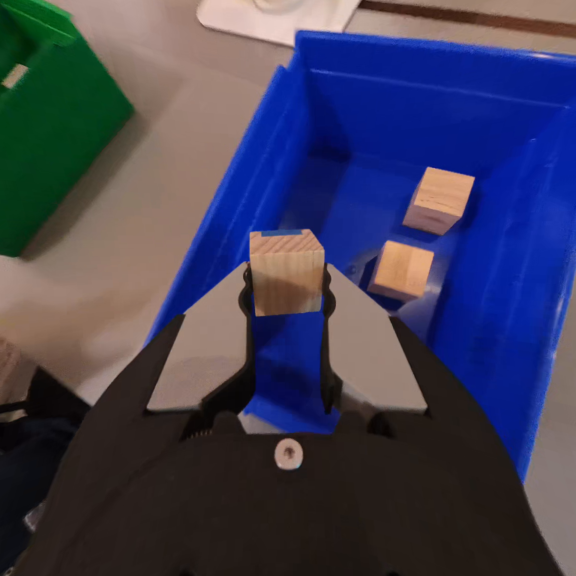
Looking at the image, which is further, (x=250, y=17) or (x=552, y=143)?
(x=250, y=17)

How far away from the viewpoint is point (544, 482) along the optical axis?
0.189m

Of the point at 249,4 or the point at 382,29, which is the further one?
the point at 249,4

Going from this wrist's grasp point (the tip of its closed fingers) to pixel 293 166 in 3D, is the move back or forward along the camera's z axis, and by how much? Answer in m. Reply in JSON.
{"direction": "forward", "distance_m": 0.104}

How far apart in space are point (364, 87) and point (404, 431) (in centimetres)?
26.0

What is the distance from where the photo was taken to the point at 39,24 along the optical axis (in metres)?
0.304

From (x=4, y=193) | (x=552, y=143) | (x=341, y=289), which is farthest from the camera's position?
(x=4, y=193)

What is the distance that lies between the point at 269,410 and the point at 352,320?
0.132 m

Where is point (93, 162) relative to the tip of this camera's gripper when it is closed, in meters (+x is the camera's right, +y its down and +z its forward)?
(-0.273, -0.162, 0.187)

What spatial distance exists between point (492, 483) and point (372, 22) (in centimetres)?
46.3

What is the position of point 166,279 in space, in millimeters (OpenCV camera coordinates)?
(-141, -10, 282)

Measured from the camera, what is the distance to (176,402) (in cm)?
6.3

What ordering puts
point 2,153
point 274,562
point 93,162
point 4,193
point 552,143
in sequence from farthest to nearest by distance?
point 93,162 > point 4,193 > point 2,153 > point 552,143 > point 274,562

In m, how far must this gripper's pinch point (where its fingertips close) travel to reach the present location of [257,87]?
0.303

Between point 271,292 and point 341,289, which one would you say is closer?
point 341,289

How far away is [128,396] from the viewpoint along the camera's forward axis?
64 millimetres

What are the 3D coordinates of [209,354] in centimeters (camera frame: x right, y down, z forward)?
(-2.5, 2.1, 7.6)

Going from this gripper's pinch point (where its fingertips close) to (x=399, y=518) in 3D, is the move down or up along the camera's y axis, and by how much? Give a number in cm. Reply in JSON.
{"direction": "down", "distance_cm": 5.4}

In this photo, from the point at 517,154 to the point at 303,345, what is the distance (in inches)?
9.89

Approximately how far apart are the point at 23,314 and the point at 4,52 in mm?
375

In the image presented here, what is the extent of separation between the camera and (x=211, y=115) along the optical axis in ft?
1.055

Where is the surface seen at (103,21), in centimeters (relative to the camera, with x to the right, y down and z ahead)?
(-30.7, -44.3, 40.2)

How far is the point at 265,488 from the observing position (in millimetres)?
45

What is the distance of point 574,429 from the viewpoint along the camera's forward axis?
0.192 m

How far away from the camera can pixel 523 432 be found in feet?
0.385

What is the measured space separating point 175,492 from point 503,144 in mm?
306

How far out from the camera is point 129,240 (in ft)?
0.989
